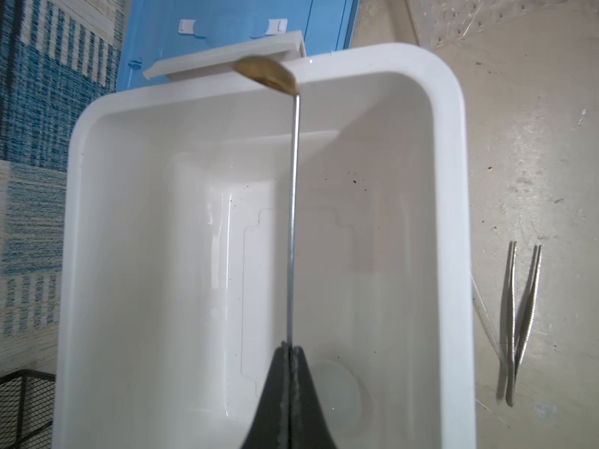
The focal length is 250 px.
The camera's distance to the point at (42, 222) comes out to 32.5 centimeters.
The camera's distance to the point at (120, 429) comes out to 19.5 centimeters.
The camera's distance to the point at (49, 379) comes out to 28.4 centimeters.
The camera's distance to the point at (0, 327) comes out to 29.1 centimeters.
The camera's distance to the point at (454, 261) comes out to 10.8 centimeters.
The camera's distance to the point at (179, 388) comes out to 24.9 centimeters.
